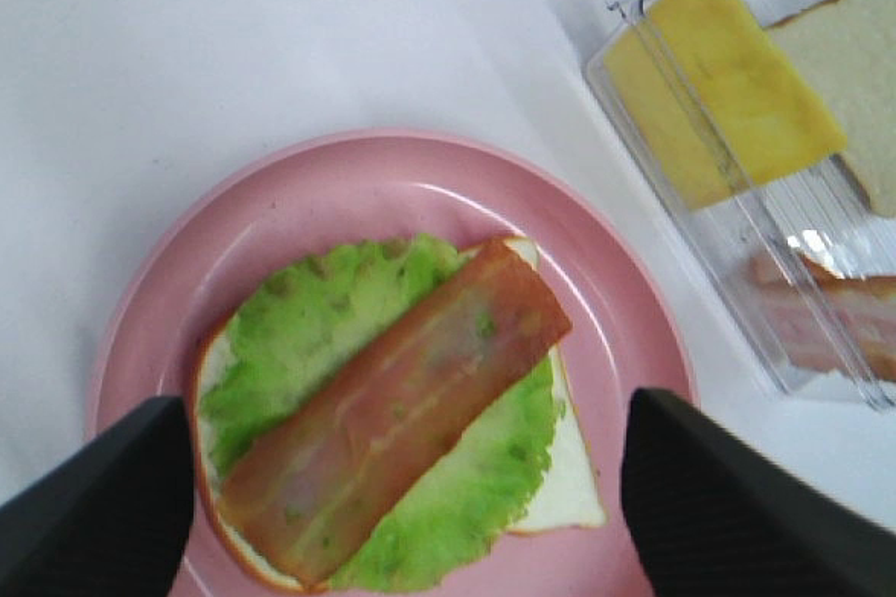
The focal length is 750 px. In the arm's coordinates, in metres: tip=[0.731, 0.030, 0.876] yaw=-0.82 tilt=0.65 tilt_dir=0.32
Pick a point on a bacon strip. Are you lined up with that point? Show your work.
Bacon strip: at (308, 494)
Where the gripper would land if lowered vertically: (281, 430)
Error right in the picture ≈ 0.009 m
Error up in the picture ≈ -0.018 m
Picture right, in the arm's axes = (cos(yaw), sin(yaw)) = (cos(-0.82), sin(-0.82)) = (0.682, -0.731)
Picture up, in the arm's axes = (-sin(yaw), cos(yaw)) = (0.731, 0.682)
Move = error right × picture right + error up × picture up = 0.009 × (0.682, -0.731) + (-0.018) × (0.731, 0.682) = (-0.007, -0.019) m
Target = tip + move = (0.731, 0.030) + (-0.007, -0.019) = (0.724, 0.011) m
Length of the move = √((-0.007)² + (-0.019)²) = 0.02025 m
Lined up (within 0.02 m)? 0.02025 ≥ 0.02, so no
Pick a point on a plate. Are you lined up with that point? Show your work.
Plate: at (563, 587)
Where the gripper would land if lowered vertically: (281, 430)
Error right in the picture ≈ 0.108 m
Error up in the picture ≈ -0.054 m
Picture right, in the arm's axes = (cos(yaw), sin(yaw)) = (cos(-0.82), sin(-0.82)) = (0.682, -0.731)
Picture up, in the arm's axes = (-sin(yaw), cos(yaw)) = (0.731, 0.682)
Move = error right × picture right + error up × picture up = 0.108 × (0.682, -0.731) + (-0.054) × (0.731, 0.682) = (0.034, -0.116) m
Target = tip + move = (0.731, 0.030) + (0.034, -0.116) = (0.765, -0.086) m
Length of the move = √(0.034² + (-0.116)²) = 0.121 m
Lined up (within 0.02 m)? 0.121 ≥ 0.02, so no
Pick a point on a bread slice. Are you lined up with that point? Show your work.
Bread slice: at (840, 44)
Where the gripper would land if lowered vertically: (281, 430)
Error right in the picture ≈ 0.243 m
Error up in the picture ≈ 0.170 m
Picture right, in the arm's axes = (cos(yaw), sin(yaw)) = (cos(-0.82), sin(-0.82)) = (0.682, -0.731)
Picture up, in the arm's axes = (-sin(yaw), cos(yaw)) = (0.731, 0.682)
Move = error right × picture right + error up × picture up = 0.243 × (0.682, -0.731) + 0.170 × (0.731, 0.682) = (0.290, -0.062) m
Target = tip + move = (0.731, 0.030) + (0.290, -0.062) = (1.021, -0.032) m
Length of the move = √(0.290² + (-0.062)²) = 0.297 m
Lined up (within 0.02 m)? 0.297 ≥ 0.02, so no
